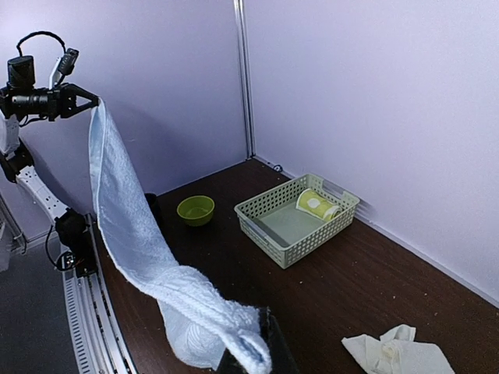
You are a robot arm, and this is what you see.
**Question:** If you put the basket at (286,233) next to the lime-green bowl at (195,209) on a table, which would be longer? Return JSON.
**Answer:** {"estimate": "basket"}

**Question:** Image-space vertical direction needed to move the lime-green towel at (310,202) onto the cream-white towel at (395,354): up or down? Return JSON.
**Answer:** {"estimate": "down"}

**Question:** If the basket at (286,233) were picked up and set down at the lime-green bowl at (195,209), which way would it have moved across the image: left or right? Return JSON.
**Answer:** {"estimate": "left"}

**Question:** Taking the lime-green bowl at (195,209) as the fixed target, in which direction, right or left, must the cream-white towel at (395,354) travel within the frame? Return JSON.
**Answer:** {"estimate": "left"}

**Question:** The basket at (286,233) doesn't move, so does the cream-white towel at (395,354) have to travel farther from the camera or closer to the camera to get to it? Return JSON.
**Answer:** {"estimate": "farther"}

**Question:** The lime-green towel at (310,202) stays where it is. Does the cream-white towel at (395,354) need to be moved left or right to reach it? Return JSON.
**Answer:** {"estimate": "left"}

